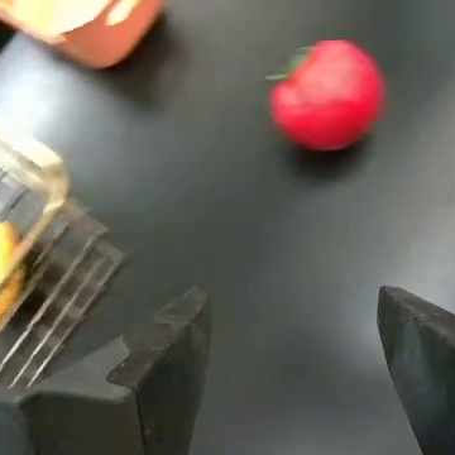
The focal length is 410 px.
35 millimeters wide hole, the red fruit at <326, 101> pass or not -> No
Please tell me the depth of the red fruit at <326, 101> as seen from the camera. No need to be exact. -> ~24 centimeters
